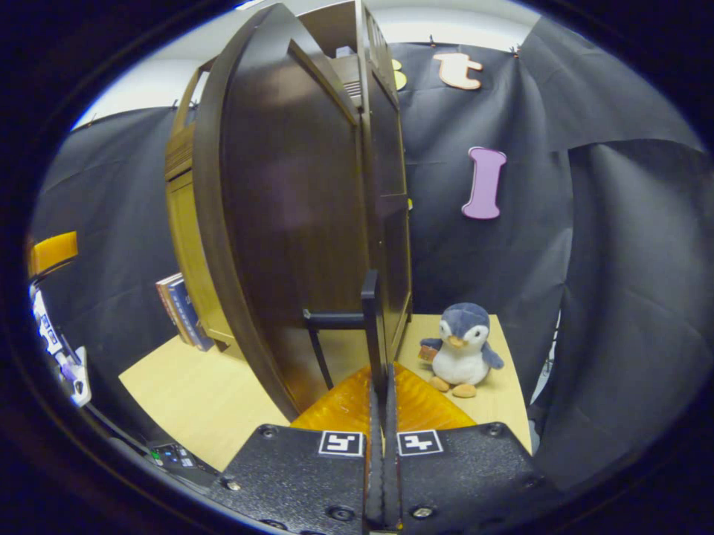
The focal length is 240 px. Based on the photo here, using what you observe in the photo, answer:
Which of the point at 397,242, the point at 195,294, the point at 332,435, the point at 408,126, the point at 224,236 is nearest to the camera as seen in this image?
the point at 332,435

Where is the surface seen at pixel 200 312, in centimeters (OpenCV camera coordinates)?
(-48.1, 14.9, 59.2)

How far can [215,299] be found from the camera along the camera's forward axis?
53.0 centimetres

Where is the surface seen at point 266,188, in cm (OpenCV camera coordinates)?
(-4.7, -4.6, 10.9)

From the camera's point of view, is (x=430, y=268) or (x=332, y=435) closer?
(x=332, y=435)

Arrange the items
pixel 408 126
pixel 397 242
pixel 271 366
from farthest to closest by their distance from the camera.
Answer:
pixel 408 126 > pixel 397 242 > pixel 271 366

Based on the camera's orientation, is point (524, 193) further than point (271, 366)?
Yes

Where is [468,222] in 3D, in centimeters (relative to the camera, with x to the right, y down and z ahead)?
(39.1, -18.4, 75.2)

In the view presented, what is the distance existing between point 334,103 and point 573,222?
0.867m

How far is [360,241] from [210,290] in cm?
45.7

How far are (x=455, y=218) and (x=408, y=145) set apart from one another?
34.5 centimetres

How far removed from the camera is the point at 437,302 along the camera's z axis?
884 mm

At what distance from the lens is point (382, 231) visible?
34.4 centimetres

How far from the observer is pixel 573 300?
1.857 feet

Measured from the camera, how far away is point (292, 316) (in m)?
0.133

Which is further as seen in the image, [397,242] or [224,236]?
[397,242]

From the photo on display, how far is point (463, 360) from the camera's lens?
1.336 ft

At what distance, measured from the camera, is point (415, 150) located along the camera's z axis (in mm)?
719

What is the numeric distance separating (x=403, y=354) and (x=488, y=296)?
1.561ft

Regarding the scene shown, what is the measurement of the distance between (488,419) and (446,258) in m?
0.632

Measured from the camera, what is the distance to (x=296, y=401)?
11.9 cm

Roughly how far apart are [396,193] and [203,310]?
0.632 m

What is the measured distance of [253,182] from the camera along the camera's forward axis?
99mm
